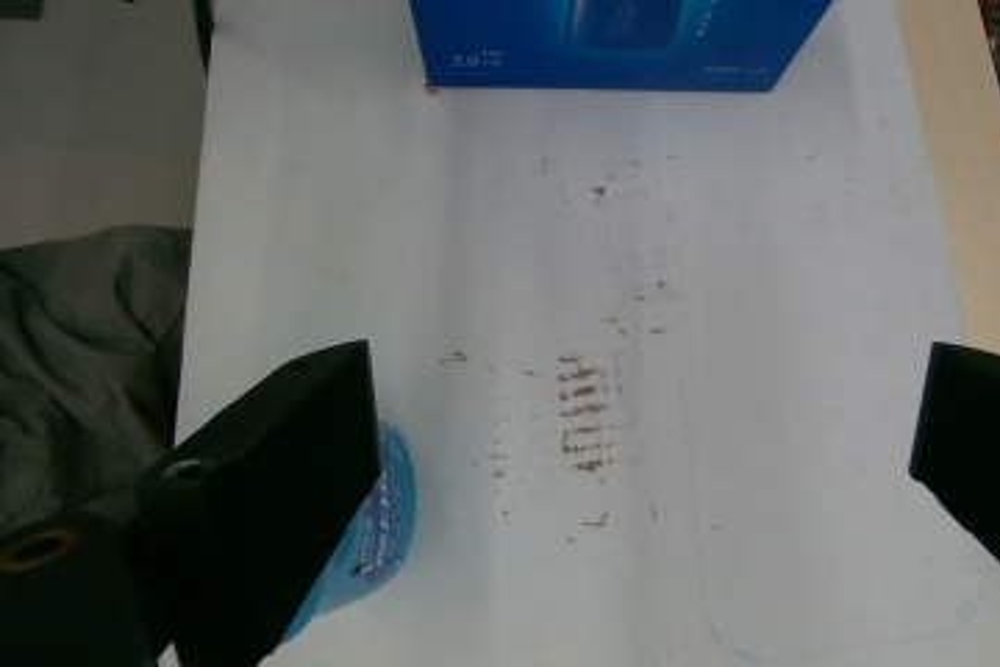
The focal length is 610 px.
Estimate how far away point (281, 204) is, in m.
0.383
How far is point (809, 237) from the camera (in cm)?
41.5
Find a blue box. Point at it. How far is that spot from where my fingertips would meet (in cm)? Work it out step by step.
Where the fingertips would meet: pixel (635, 368), depth ≈ 11.2 cm
Blue box: pixel (656, 45), depth ≈ 38.1 cm
Forward = object depth − fingertip depth = 38.1 − 11.2 = 26.9 cm
Right of the fingertips ≈ 3.5 cm
Down from the fingertips ≈ -18.8 cm
Total distance = √(forward² + right² + down²) = √(26.9² + 3.5² + (-18.8)²) = 33.0 cm
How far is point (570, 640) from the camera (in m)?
0.341
